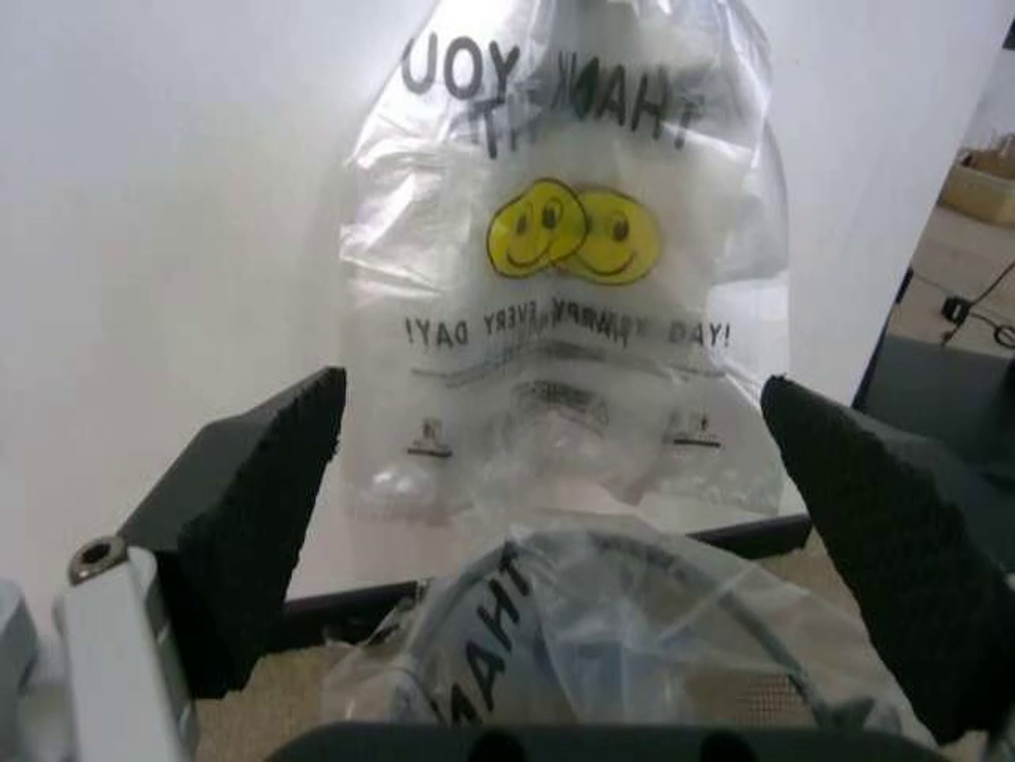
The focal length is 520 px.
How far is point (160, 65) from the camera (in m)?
0.334
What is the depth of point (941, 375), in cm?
118.0
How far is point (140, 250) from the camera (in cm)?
37.2
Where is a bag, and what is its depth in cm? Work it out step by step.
Position in the image: (565, 230)
Endpoints: (343, 260), (785, 257)
Size in pixels = √((785 − 343)² + (260 − 257)²) = 442 px
Physical size ≈ 34.9 cm
Distance from the camera = focal length × physical size / size in pixels = 520 × 34.9 / 442 = 41.1 cm
